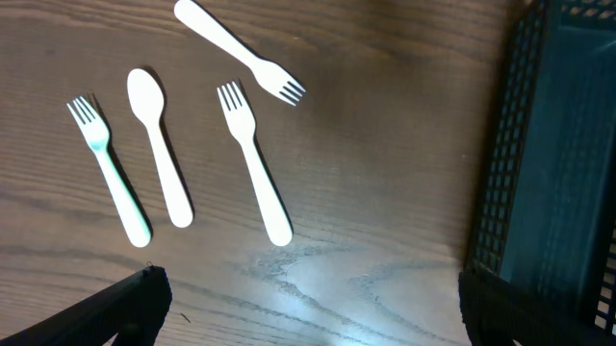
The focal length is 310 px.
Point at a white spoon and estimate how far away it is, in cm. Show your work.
Position in the image: (146, 97)
Edges: (136, 69), (188, 224)
Apparent span = √((188 − 136)² + (224 − 69)²) = 163 px
Actual span ≈ 16.4 cm
Distance from the camera = focal length × actual span / apparent span = 310 × 16.4 / 163 = 31.2 cm
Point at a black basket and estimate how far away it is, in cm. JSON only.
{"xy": [542, 240], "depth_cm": 27.7}
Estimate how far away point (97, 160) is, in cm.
31.9
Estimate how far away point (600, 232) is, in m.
0.268
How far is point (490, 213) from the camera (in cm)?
26.0
